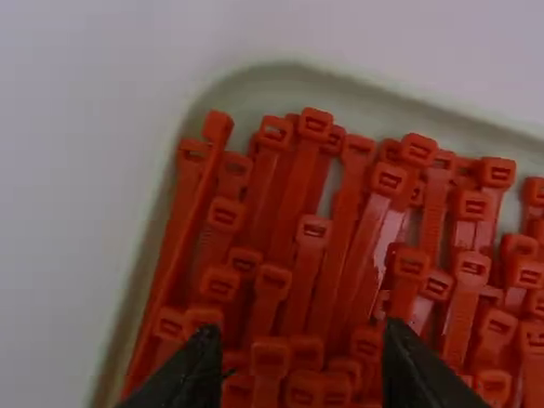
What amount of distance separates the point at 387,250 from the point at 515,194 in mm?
46

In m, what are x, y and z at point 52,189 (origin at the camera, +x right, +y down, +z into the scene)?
(-0.063, -0.004, 0.126)

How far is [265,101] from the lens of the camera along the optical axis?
122mm

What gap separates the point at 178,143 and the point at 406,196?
6.5cm

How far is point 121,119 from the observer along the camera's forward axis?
0.13 m

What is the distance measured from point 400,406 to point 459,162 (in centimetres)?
7.2

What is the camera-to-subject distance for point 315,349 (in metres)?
0.11

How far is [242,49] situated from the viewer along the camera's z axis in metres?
0.13

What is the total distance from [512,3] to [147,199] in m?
0.13

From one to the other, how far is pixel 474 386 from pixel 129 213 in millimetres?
105

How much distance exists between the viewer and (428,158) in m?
0.11

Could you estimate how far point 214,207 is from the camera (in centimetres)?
11.4

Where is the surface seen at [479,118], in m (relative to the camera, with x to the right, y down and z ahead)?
(0.060, -0.025, 0.118)

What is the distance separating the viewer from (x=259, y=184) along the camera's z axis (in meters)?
0.12

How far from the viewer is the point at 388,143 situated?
119mm

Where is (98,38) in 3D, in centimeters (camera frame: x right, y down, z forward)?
(-5.2, -5.0, 12.9)

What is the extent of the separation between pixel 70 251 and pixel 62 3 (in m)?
0.07

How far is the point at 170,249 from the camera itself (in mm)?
116
